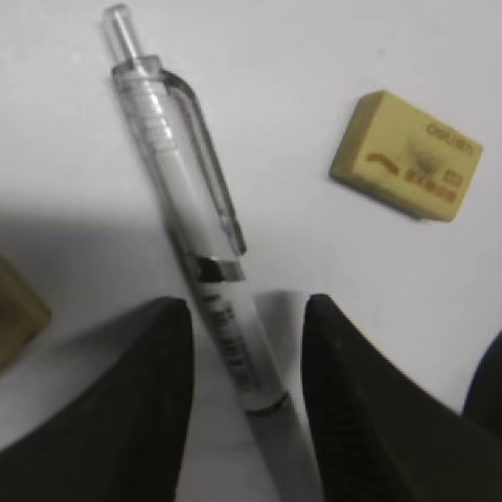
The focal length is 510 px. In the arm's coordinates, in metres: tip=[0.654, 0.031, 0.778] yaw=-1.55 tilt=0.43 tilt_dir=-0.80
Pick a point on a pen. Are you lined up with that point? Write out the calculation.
Pen: pixel (191, 200)
Where the gripper would land: (249, 339)
Error right in the image ≈ -0.013 m
Error up in the image ≈ 0.033 m
Image right, in the arm's axes = (cos(yaw), sin(yaw)) = (cos(-1.55), sin(-1.55)) = (0.021, -1.000)
Image up, in the arm's axes = (-sin(yaw), cos(yaw)) = (1.000, 0.021)
Move = error right × image right + error up × image up = -0.013 × (0.021, -1.000) + 0.033 × (1.000, 0.021) = (0.033, 0.014) m
Goal = tip + move = (0.654, 0.031) + (0.033, 0.014) = (0.687, 0.045) m
Distance to move = √(0.033² + 0.014²) = 0.036 m
Lined up (within 0.02 m)? 0.036 ≥ 0.02, so no
